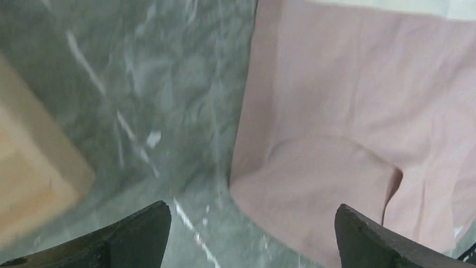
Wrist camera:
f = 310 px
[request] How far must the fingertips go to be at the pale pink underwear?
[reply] 6 inches
